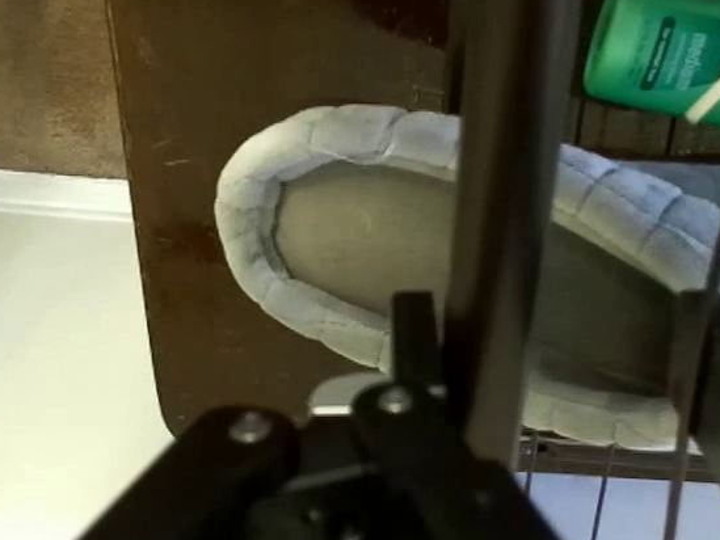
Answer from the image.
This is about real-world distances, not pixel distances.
The distance from the spot at pixel (609, 317) to the spot at pixel (220, 262) is 294 millimetres.
From the lens, the spot at pixel (323, 270) is about 294 millimetres away.
The estimated depth of the spot at pixel (5, 33) from the camera is 1308 millimetres.
From where the picture was taken, the spot at pixel (711, 24) is about 262 millimetres away.
The estimated depth of the spot at pixel (168, 212) from the camera is 509 millimetres.
Relative to the camera, the spot at pixel (474, 311) sits at a depth of 146 millimetres.
The spot at pixel (609, 317) lies at roughly 266 millimetres from the camera.
